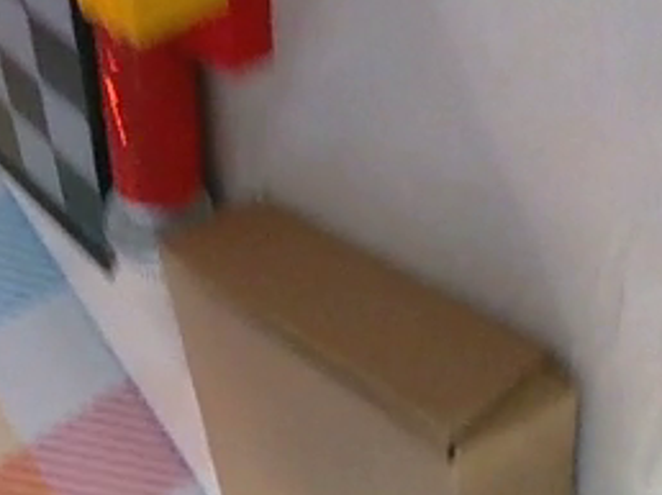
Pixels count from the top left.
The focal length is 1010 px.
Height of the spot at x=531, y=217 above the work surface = 0.00 m
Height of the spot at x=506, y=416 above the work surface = 0.03 m
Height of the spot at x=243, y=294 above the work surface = 0.05 m
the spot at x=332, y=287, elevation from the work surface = 0.02 m
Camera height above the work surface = 0.20 m
